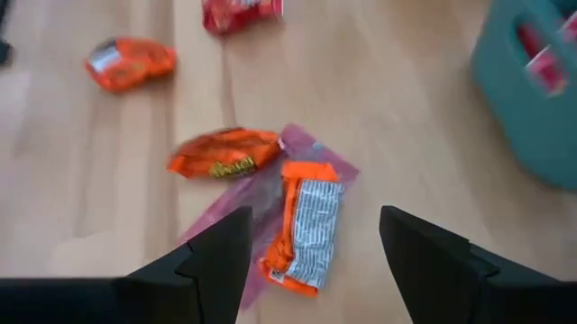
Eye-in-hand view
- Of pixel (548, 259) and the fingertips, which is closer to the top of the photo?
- The fingertips are nearer the top of the photo than pixel (548, 259).
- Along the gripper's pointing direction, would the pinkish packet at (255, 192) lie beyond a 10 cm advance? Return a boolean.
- false
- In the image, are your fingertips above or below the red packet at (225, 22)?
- In the image, the fingertips are below the red packet at (225, 22).
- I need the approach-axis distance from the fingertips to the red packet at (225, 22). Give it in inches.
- It's 7.0 in.
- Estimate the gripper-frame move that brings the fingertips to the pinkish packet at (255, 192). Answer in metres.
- The hand-frame displacement from the fingertips to the pinkish packet at (255, 192) is 0.033 m to the left, 0.030 m down and 0.079 m forward.
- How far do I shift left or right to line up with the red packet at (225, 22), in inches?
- For the red packet at (225, 22): 2.6 in to the left.
